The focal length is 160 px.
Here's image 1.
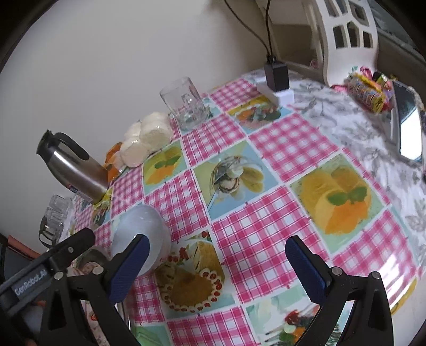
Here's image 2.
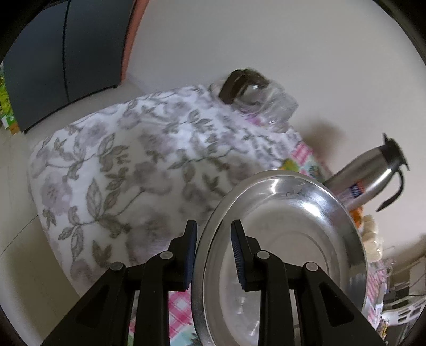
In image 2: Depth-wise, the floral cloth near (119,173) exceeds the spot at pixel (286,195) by 4 centimetres.
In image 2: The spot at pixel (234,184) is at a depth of 28 centimetres.
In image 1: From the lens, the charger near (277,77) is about 26 centimetres away.
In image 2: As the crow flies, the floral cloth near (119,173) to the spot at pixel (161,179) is 6 centimetres.
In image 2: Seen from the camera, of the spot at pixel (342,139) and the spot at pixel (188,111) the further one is the spot at pixel (342,139).
